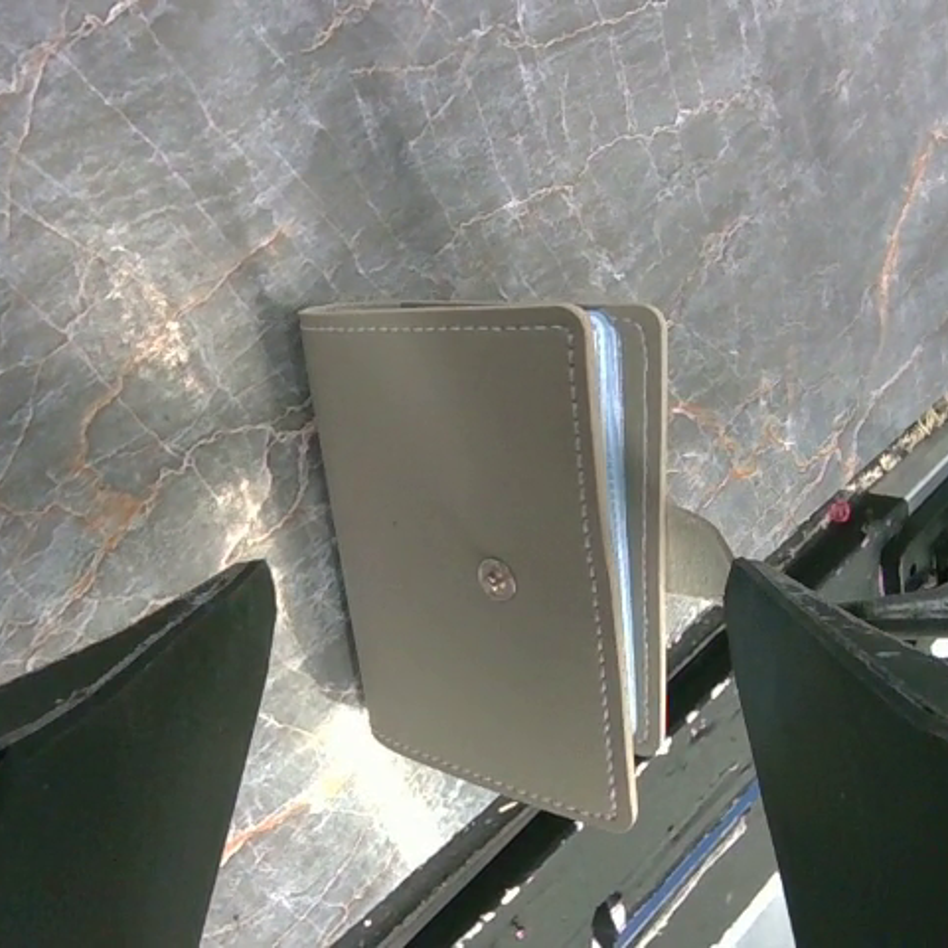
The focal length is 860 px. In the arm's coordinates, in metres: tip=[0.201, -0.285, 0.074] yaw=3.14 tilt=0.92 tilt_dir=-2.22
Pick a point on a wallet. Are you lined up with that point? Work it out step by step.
Wallet: at (492, 413)
Where the gripper would land if it went straight down: (352, 525)
Error right in the image ≈ 0.008 m
Error up in the image ≈ 0.028 m
Image right, in the arm's axes = (cos(yaw), sin(yaw)) = (cos(3.14), sin(3.14)) = (-1.000, 0.002)
Image up, in the arm's axes = (-sin(yaw), cos(yaw)) = (-0.002, -1.000)
Move = error right × image right + error up × image up = 0.008 × (-1.000, 0.002) + 0.028 × (-0.002, -1.000) = (-0.008, -0.028) m
New position = tip + move = (0.201, -0.285) + (-0.008, -0.028) = (0.193, -0.313) m
Distance to move = √((-0.008)² + (-0.028)²) = 0.029 m
Lined up (within 0.02 m)? 0.029 ≥ 0.02, so no
